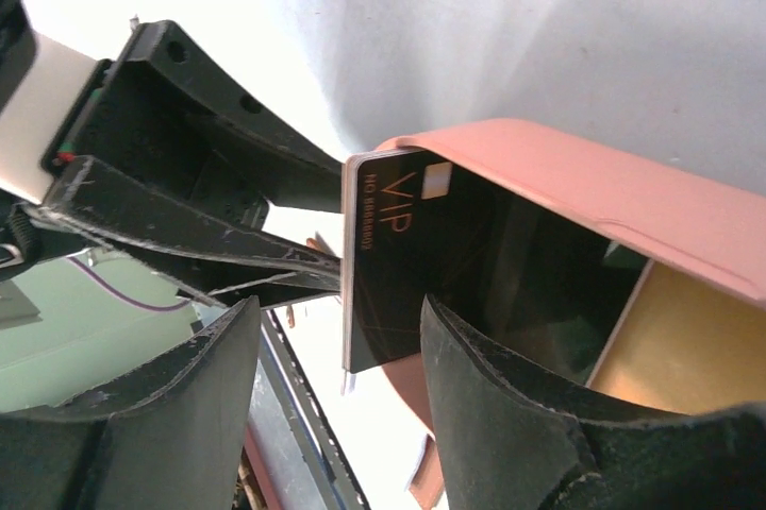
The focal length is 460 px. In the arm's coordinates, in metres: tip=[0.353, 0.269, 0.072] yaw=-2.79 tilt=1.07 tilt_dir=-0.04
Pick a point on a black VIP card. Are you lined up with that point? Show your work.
Black VIP card: at (420, 202)
Spot straight below the gripper: (476, 257)
Gap right in the picture ≈ 0.009 m (measured in the arm's xy plane; from this camera angle, the point appears left of the landing spot)
Gap up in the picture ≈ 0.035 m
Picture right, in the arm's axes = (cos(yaw), sin(yaw)) = (cos(-2.79), sin(-2.79)) = (-0.939, -0.344)
Picture up, in the arm's axes = (-sin(yaw), cos(yaw)) = (0.344, -0.939)
Move = gap right × picture right + gap up × picture up = 0.009 × (-0.939, -0.344) + 0.035 × (0.344, -0.939) = (0.004, -0.036) m
Target = tip + move = (0.353, 0.269) + (0.004, -0.036) = (0.357, 0.233) m
Distance to move = √(0.004² + (-0.036)²) = 0.036 m
Lined up (within 0.02 m)? 0.036 ≥ 0.02, so no
